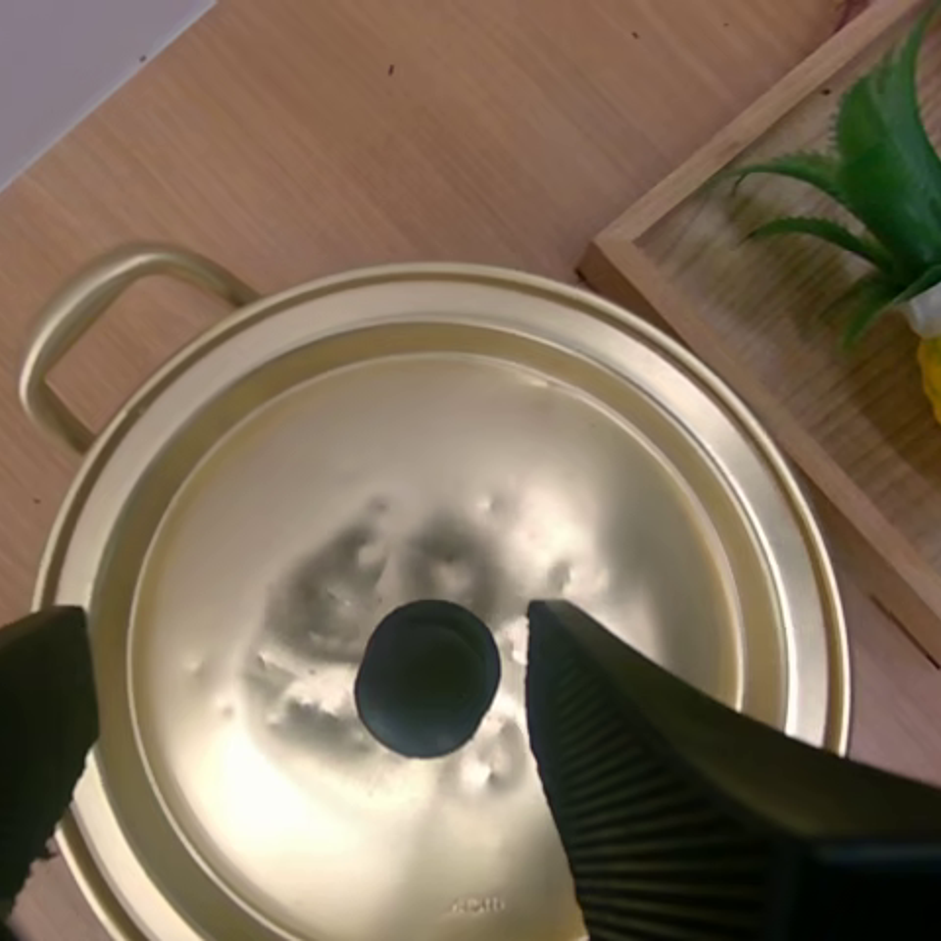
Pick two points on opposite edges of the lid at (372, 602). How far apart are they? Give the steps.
Physical size ≈ 16.5 cm
Opposite edges: (40, 602), (838, 602)
Apparent size = 838 - 40 = 798 px
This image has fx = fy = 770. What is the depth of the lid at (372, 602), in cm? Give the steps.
Depth = focal length · physical size / apparent size = 770 · 16.5 / 798 = 15.9 cm
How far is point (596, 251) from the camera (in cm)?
21.7
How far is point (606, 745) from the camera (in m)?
0.09
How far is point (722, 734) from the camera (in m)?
0.07
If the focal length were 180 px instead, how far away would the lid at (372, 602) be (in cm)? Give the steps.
Depth = focal length · physical size / apparent size = 180 · 16.5 / 798 = 3.7 cm
